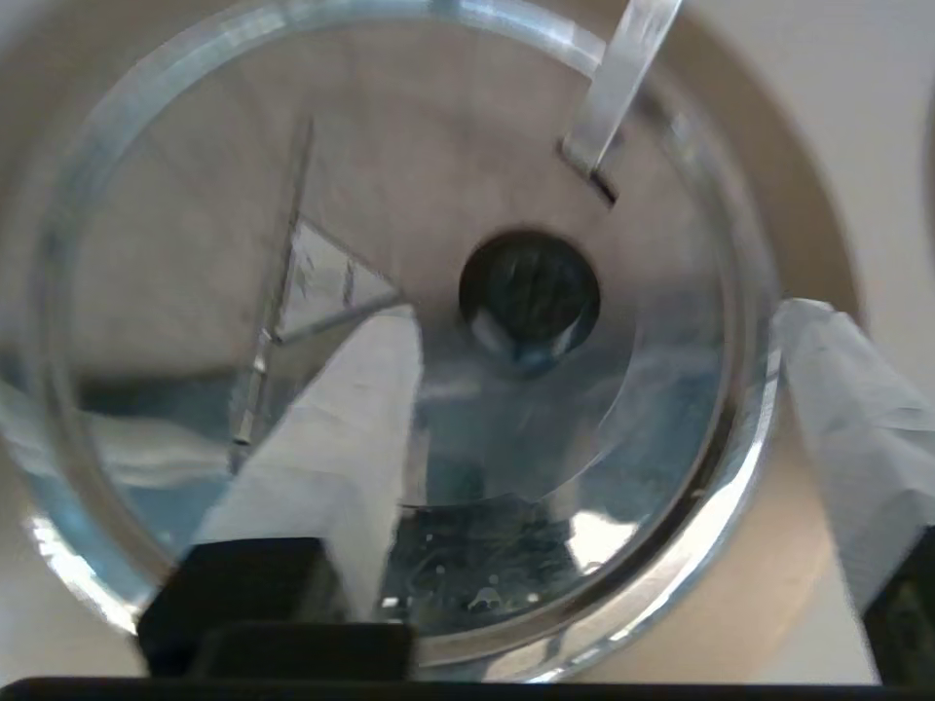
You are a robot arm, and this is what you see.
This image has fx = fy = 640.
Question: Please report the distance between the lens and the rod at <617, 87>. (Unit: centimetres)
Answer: 21.8 cm

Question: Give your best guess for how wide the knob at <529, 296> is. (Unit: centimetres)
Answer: 4.3 cm

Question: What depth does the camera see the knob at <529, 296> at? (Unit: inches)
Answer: 7.7 in

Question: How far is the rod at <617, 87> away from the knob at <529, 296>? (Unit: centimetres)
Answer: 8.3 cm

